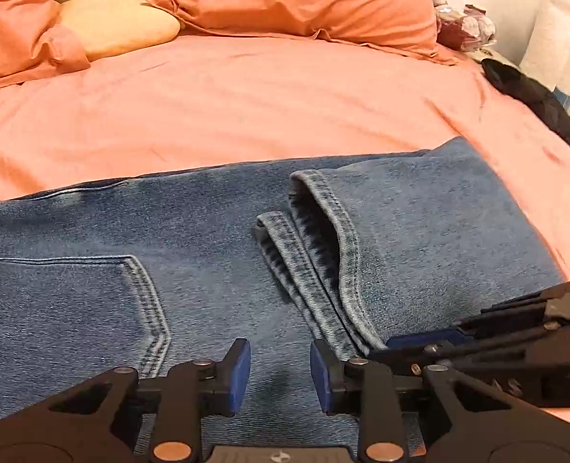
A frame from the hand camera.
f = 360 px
Q1. More than 78 cm between the camera and the spot at pixel (x=302, y=55)?
A1. no

Q2. Given the spot at pixel (x=383, y=73) and the spot at pixel (x=464, y=417), return the one closer to the camera.
A2. the spot at pixel (x=464, y=417)

Q3. Taking depth into account, what's the distance between the spot at pixel (x=535, y=30) and the spot at pixel (x=83, y=268)? Give it in centimetres.
A3. 168 cm

Q4. Is it more than 180 cm from the camera to the spot at pixel (x=535, y=30)?
A4. no

Q5. the depth at the spot at pixel (x=83, y=268)? Give it in centimetres.
A5. 21 cm

Q6. what depth is the spot at pixel (x=305, y=350) at
Give it in centimetres.
A6. 20 cm

